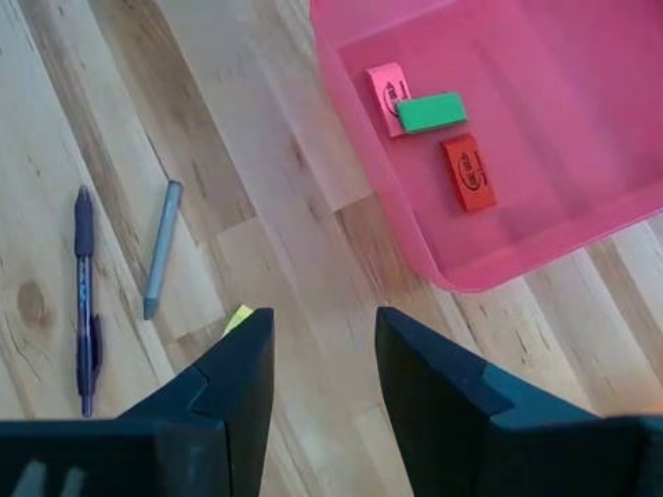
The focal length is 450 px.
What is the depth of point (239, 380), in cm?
6.8
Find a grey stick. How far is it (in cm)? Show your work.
Location: (159, 249)
Opposite edges: (147, 320), (176, 182)
Size in pixels = √((176 − 147)² + (320 − 182)²) = 141 px
Physical size ≈ 8.9 cm
Distance from the camera = focal length × physical size ÷ size in pixels = 450 × 8.9 ÷ 141 = 28.4 cm
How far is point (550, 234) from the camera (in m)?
0.284
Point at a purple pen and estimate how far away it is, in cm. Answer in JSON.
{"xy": [84, 298], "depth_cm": 27.9}
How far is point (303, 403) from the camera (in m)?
0.272
